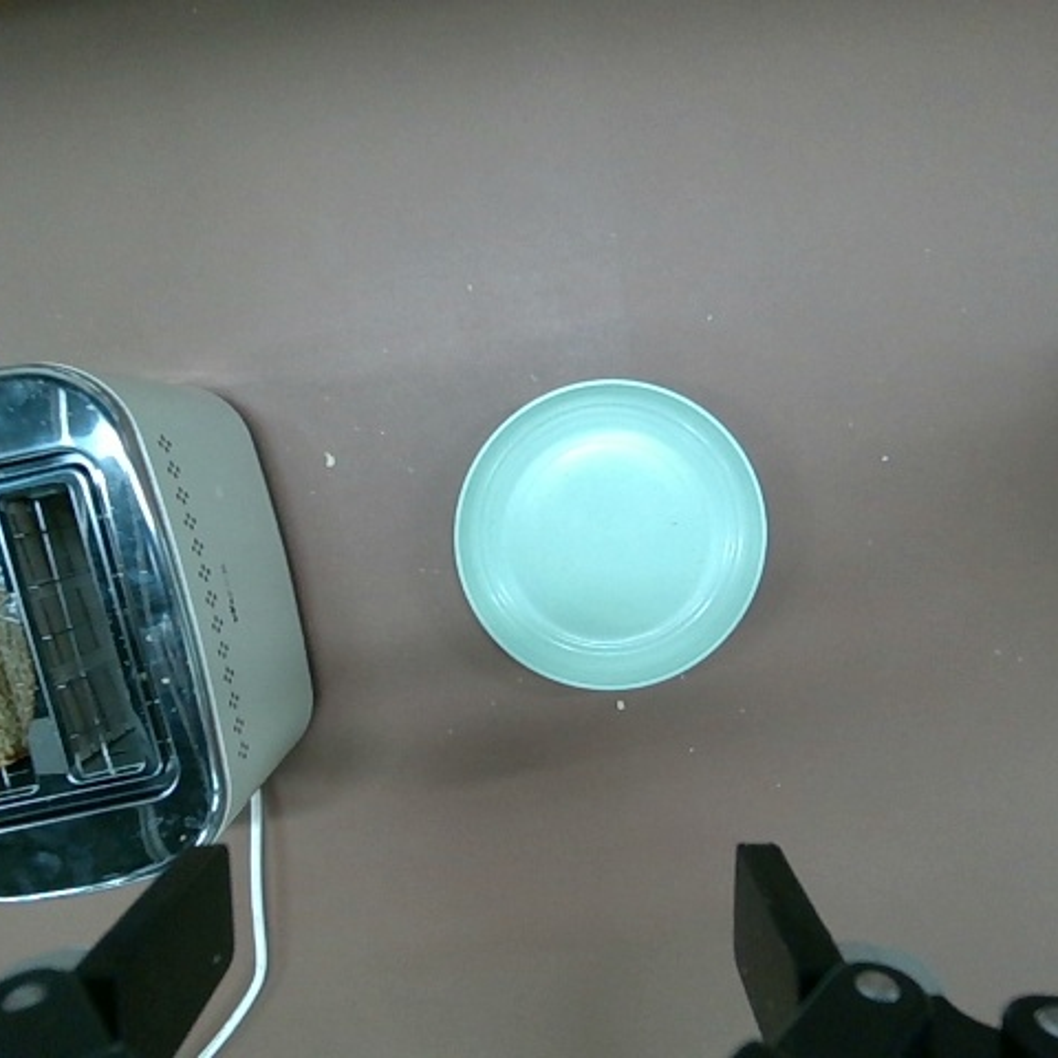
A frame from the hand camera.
Q: Test: the mint-green plate at (609, 516) width greater than 10 centimeters? Answer yes or no.
A: Yes
Q: What's the 3D distance the mint-green plate at (609, 516) to the toaster at (109, 501)? Use centimetres.
A: 29.7 centimeters
Q: I need to know which of the toaster at (109, 501) and the mint-green plate at (609, 516) is farther from the camera.
A: The mint-green plate
